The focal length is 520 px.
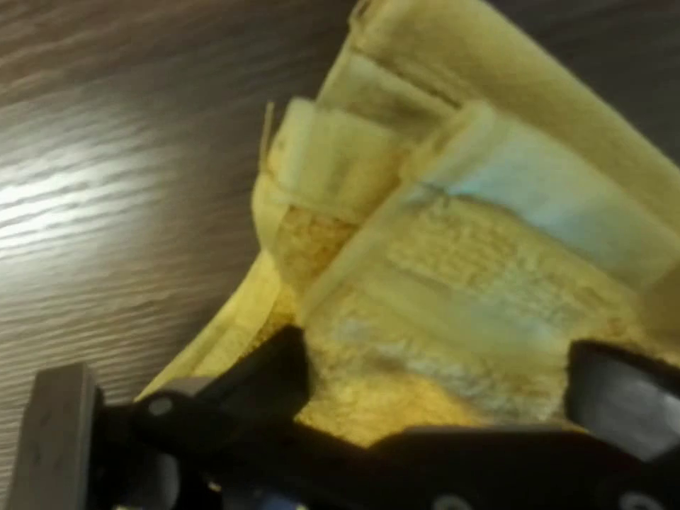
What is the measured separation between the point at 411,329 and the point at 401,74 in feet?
0.194

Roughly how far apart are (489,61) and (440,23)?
1.2 cm

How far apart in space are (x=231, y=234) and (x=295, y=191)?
0.074 feet

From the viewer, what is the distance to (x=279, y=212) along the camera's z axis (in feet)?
0.399

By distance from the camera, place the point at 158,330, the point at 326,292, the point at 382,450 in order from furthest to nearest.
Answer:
the point at 158,330
the point at 326,292
the point at 382,450

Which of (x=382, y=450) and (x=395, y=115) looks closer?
(x=382, y=450)

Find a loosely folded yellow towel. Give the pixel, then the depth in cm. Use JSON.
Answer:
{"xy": [469, 269], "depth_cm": 12.0}

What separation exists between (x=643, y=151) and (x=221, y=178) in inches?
3.60

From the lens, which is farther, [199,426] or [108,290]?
[108,290]

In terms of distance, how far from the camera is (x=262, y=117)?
0.114 metres

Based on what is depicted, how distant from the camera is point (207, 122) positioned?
0.116m

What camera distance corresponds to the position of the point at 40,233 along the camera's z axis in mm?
138

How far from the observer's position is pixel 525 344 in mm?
129

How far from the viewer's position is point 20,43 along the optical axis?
0.112 metres

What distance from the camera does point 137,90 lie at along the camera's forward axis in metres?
0.114

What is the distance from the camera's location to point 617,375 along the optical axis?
117mm

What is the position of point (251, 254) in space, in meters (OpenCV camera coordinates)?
(-0.023, 0.000, 0.133)

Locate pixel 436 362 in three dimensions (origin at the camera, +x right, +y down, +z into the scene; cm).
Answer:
(2.4, 2.6, 12.8)
